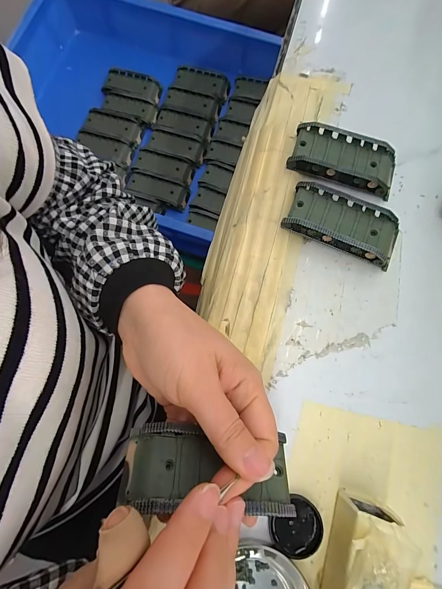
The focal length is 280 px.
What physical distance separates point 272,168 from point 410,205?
0.132 metres

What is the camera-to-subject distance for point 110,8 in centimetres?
47.3

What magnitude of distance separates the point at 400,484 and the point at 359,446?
0.035 m

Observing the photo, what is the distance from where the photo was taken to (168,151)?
0.468 meters

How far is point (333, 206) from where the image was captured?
0.801 ft

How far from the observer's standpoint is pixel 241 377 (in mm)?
169

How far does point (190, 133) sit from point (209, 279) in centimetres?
34.7

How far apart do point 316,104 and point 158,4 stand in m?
0.362

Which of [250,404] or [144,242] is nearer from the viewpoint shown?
[250,404]

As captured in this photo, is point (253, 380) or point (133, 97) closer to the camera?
point (253, 380)

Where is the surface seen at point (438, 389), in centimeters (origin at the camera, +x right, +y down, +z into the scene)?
(16.8, 7.4, 22.0)

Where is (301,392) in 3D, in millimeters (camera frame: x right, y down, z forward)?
(63, 76, 222)

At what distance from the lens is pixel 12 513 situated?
16.3 cm

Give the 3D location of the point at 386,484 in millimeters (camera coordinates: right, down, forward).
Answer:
(119, 137, 205)

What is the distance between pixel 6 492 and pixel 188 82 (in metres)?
0.587

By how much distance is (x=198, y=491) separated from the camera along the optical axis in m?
0.123

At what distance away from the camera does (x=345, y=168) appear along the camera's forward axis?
246 millimetres

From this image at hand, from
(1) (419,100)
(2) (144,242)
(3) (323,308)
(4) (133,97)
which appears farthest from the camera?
(4) (133,97)

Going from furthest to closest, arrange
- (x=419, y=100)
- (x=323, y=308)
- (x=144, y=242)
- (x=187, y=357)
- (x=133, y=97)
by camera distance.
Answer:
(x=133, y=97) > (x=419, y=100) > (x=323, y=308) > (x=144, y=242) > (x=187, y=357)

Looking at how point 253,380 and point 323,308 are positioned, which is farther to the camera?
point 323,308

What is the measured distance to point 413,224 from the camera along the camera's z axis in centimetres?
25.8

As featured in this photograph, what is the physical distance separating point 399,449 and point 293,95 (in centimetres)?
33.8

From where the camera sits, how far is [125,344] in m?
0.183
